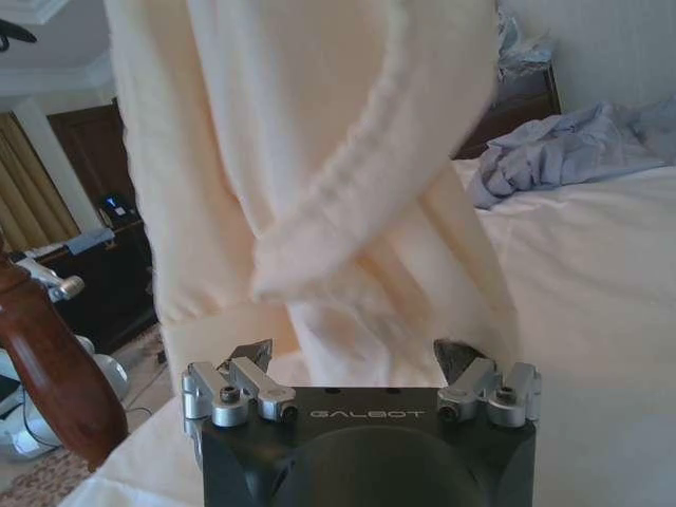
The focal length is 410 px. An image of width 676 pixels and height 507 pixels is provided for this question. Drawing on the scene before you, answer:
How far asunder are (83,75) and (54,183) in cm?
122.4

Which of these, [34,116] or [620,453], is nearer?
[620,453]

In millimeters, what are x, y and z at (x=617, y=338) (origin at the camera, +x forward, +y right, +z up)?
(391, 271, -78)

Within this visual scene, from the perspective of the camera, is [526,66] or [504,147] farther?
[526,66]

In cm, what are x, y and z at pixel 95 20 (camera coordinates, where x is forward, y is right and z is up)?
(354.6, -205.7, 204.6)

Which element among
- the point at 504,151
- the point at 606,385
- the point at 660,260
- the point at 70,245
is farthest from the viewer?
the point at 70,245

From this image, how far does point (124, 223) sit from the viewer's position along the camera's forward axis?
3.234 m

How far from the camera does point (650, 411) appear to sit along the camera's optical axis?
0.991 feet

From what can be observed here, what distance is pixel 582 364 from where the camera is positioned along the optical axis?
1.223 ft

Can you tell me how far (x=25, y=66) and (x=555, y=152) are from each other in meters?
4.813

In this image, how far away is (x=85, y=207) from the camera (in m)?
4.396

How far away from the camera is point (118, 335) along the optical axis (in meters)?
2.999

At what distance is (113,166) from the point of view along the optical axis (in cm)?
456.6

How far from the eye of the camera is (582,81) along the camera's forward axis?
2836mm

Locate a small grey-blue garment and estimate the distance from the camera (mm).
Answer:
(560, 158), 861 mm

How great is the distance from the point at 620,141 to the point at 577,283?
0.536m

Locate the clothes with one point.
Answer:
[318, 190]

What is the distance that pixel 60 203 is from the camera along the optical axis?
4451 millimetres

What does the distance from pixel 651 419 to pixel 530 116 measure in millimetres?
2705
